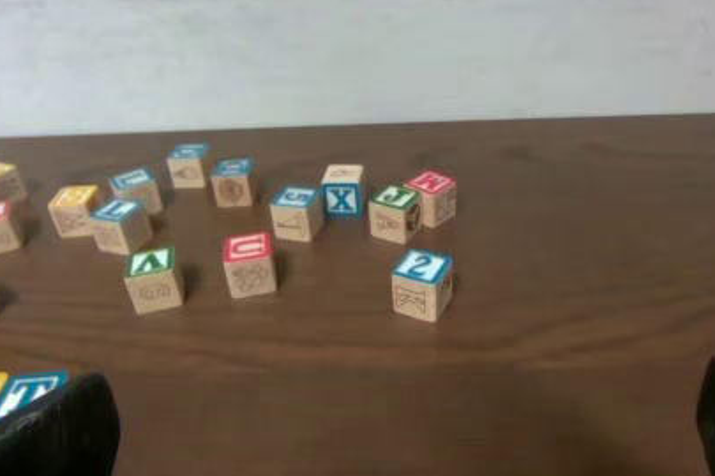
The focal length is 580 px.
Can you estimate how wide the cube at (x=422, y=274) actually is? Use inches.
=> About 1.4 inches
